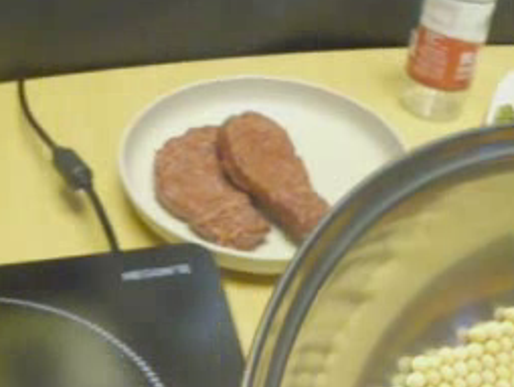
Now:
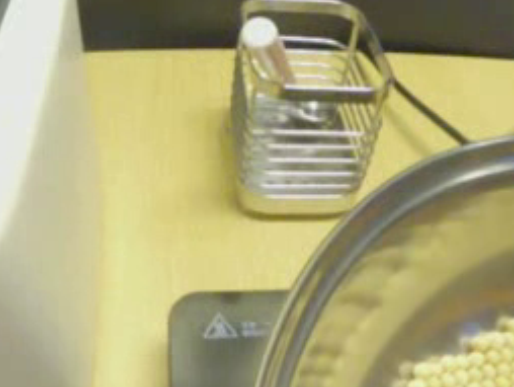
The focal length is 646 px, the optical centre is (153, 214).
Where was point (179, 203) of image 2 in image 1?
out of view
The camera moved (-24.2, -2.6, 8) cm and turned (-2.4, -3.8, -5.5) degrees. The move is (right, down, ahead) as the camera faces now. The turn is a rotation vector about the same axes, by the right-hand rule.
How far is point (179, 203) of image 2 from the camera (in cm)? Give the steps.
Match in image 1: out of view, so can't triangulate
Depth ≈ 38.9 cm
